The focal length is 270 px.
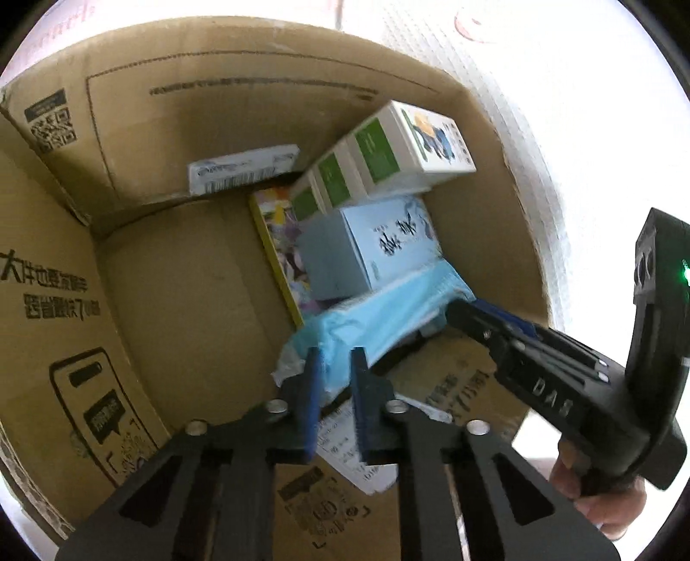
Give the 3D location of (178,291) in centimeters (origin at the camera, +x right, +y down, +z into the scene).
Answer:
(-11.2, 0.2, 16.0)

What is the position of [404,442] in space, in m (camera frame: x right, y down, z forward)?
(0.018, 0.042, 0.062)

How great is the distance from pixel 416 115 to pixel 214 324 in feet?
0.601

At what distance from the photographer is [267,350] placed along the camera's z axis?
0.190 m

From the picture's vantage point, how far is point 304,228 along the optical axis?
0.191 m

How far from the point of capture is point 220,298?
0.175m

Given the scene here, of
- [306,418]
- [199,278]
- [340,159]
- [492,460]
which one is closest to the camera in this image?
[492,460]

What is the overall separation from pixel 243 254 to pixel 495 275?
0.190 metres

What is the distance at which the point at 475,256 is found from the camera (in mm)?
180

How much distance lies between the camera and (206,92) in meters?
0.071

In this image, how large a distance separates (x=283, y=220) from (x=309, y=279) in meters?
0.048

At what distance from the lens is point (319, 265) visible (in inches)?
7.04

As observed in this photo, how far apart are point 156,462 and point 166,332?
130 mm

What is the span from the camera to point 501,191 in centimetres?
14.8

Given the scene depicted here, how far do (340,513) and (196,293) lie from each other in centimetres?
16.4

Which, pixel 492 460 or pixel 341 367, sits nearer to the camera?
pixel 492 460

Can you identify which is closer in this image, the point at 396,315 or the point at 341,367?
the point at 341,367

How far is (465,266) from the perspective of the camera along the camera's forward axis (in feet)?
0.618

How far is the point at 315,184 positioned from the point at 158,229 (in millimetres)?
118

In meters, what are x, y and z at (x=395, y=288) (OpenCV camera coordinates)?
(0.032, 0.001, 0.149)

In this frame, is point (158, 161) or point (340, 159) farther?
point (340, 159)

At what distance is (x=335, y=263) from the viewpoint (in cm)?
16.2

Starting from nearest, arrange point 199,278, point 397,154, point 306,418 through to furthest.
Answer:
point 306,418 → point 397,154 → point 199,278
